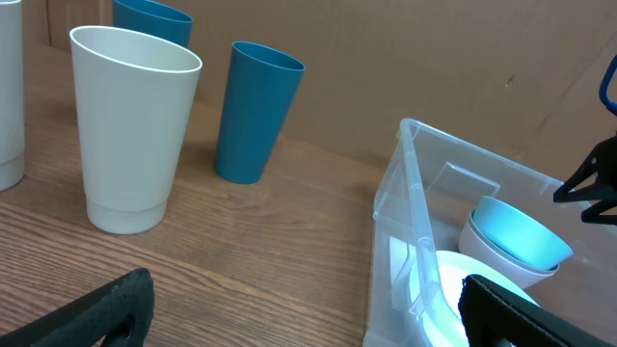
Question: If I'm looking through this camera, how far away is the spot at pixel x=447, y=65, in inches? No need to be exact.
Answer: I'd estimate 21 inches.

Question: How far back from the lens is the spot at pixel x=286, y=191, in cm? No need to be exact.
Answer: I'd estimate 44 centimeters.

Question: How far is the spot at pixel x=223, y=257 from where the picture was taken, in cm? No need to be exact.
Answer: Roughly 31 centimeters from the viewpoint.

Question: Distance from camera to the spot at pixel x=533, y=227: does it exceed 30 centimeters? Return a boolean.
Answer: True

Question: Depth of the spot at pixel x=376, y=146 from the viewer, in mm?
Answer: Its depth is about 612 millimeters.

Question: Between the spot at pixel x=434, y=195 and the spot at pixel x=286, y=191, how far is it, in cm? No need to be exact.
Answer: The distance is about 24 centimeters.

